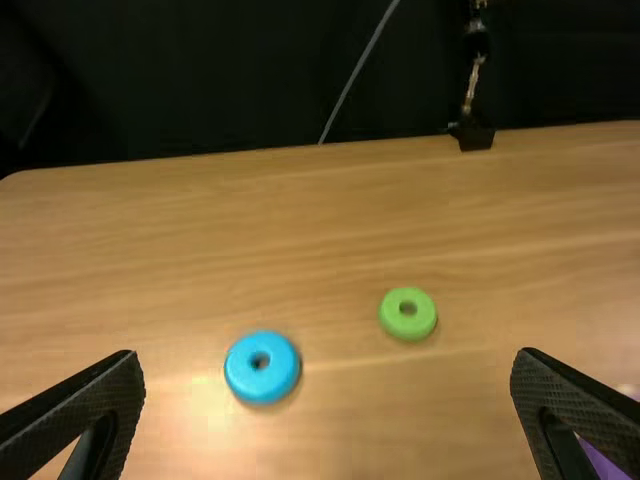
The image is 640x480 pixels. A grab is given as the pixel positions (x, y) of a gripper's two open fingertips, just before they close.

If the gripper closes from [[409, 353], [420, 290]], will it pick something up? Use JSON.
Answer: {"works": true}

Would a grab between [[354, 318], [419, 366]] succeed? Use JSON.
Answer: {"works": false, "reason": "slips"}

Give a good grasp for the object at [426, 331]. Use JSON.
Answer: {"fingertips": [[368, 309], [446, 328]]}

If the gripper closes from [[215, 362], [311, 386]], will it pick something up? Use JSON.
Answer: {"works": true}

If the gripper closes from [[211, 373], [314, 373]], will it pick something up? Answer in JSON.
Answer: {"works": true}

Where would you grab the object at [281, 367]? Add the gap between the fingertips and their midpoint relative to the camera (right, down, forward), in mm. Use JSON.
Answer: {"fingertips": [[215, 388], [309, 353]], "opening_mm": 83, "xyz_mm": [-51, 113, 333]}

